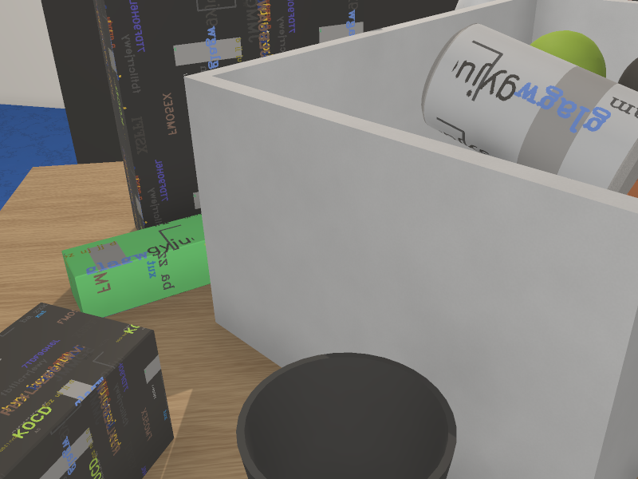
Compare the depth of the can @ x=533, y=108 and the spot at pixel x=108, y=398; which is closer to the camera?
spot at pixel x=108, y=398
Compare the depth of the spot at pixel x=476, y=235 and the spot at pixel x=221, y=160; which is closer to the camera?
spot at pixel x=476, y=235
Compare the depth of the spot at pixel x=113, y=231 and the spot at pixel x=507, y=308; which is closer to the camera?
spot at pixel x=507, y=308
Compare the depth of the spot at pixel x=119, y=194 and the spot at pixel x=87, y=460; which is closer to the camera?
spot at pixel x=87, y=460
